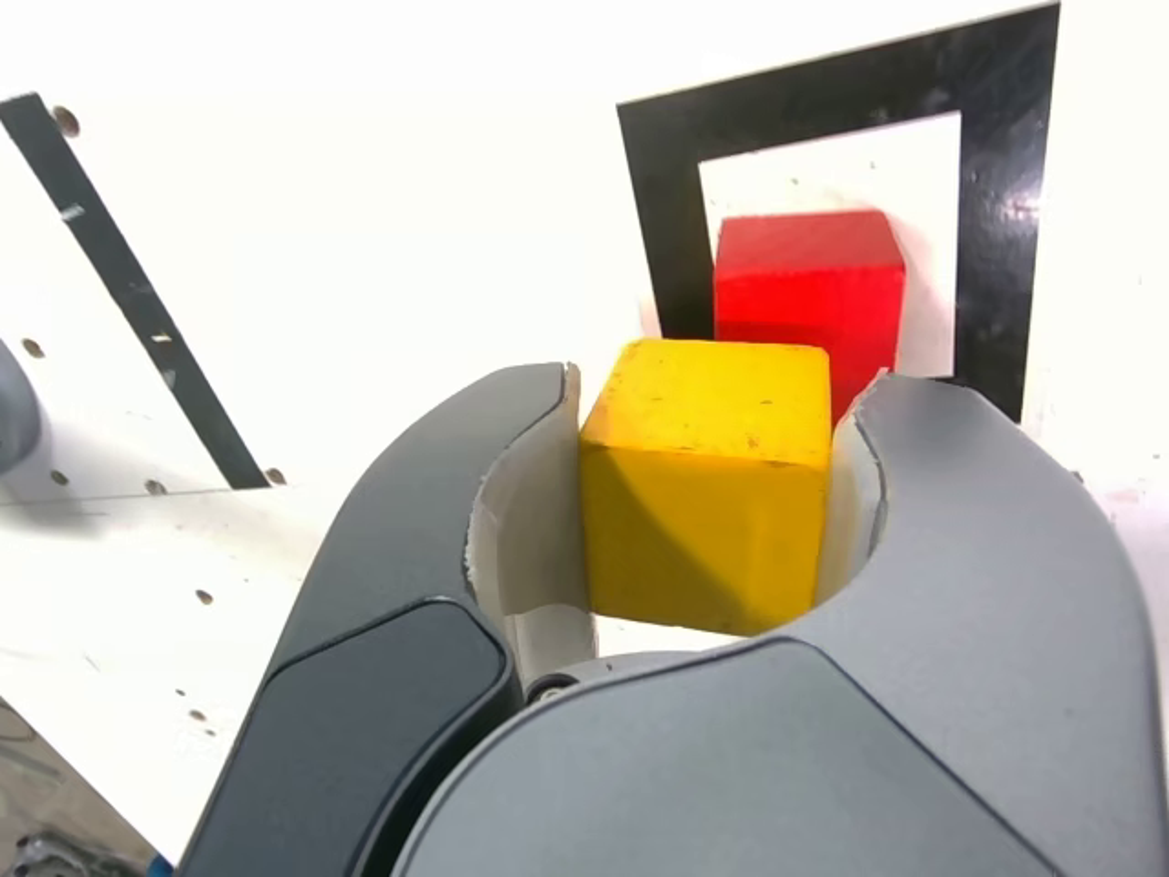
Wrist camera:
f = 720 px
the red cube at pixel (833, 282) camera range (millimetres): 150
